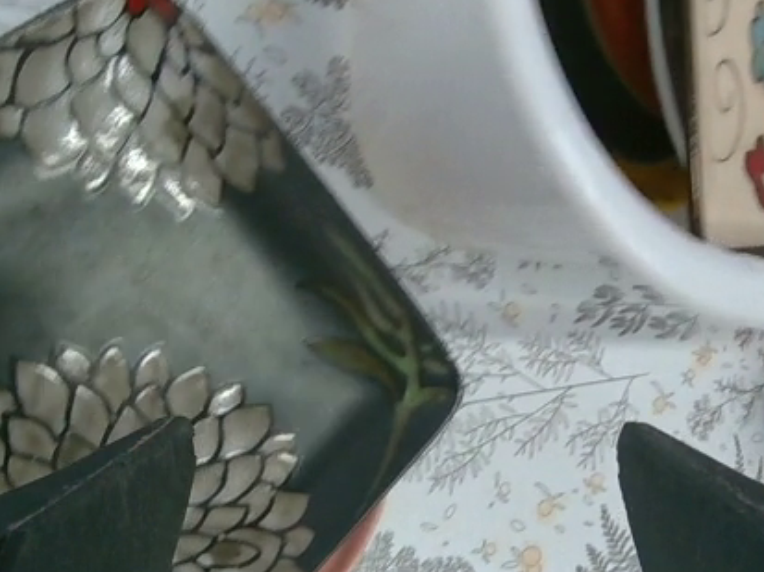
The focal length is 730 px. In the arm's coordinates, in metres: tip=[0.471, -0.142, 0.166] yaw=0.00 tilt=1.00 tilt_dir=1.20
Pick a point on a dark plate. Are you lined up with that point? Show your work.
Dark plate: pixel (82, 204)
Spot straight below the gripper: (233, 407)
Offset right in the image ≈ -0.051 m
Offset up in the image ≈ 0.067 m
Image right, in the arm's axes = (cos(yaw), sin(yaw)) = (cos(0.00), sin(0.00)) = (1.000, 0.000)
Image up, in the arm's axes = (-sin(yaw), cos(yaw)) = (0.000, 1.000)
Move = offset right · image right + offset up · image up = -0.051 · (1.000, 0.000) + 0.067 · (0.000, 1.000) = (-0.051, 0.067) m
Goal = tip + move = (0.471, -0.142) + (-0.051, 0.067) = (0.420, -0.075) m
Distance to move = √((-0.051)² + 0.067²) = 0.084 m
Lined up (within 0.02 m)? 0.084 ≥ 0.02, so no
